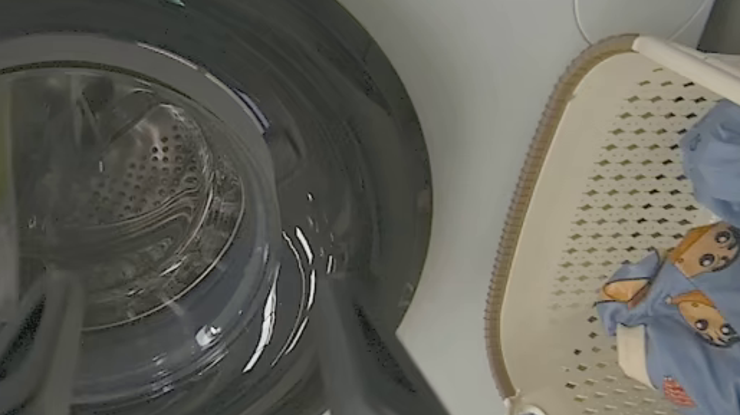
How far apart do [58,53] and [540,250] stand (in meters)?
0.37

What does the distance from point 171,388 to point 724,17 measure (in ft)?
1.54

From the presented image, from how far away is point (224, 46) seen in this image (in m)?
0.38

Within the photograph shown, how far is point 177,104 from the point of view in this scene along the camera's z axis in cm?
44.6

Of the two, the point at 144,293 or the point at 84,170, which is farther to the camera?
the point at 144,293

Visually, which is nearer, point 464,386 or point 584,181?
point 584,181

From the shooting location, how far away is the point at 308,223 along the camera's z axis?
474mm

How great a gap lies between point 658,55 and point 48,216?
389 mm

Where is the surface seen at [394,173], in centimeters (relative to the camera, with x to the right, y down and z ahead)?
(1.4, -2.1, 45.6)

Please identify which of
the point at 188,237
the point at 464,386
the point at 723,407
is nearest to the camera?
the point at 723,407

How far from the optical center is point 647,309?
0.49 meters

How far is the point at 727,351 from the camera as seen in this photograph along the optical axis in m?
0.46

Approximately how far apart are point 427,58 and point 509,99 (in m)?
0.07

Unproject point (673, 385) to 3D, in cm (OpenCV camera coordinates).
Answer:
(17.0, 10.3, 47.4)

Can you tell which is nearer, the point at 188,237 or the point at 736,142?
the point at 736,142

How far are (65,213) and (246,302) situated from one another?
0.15 metres

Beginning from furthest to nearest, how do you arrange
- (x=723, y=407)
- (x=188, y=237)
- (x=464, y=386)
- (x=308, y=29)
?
(x=464, y=386) > (x=188, y=237) > (x=723, y=407) > (x=308, y=29)

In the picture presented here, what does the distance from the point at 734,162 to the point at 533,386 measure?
225 mm

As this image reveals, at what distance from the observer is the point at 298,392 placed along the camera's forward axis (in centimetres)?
54.6

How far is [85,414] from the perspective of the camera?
52.8 centimetres

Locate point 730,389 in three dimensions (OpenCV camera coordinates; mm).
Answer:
(190, 98, 450)

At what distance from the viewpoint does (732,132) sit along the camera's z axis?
42.4 centimetres

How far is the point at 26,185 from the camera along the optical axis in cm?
45.8
